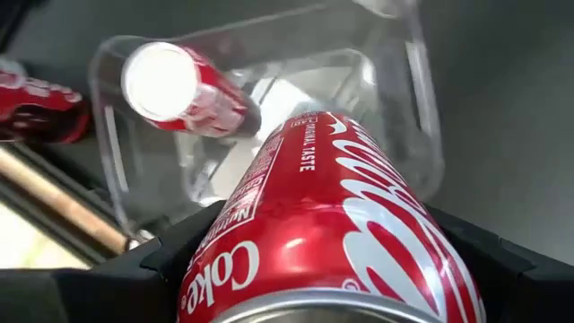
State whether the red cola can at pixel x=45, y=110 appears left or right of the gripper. Left
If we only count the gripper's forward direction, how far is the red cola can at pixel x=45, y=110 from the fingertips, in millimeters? Approximately 183 mm
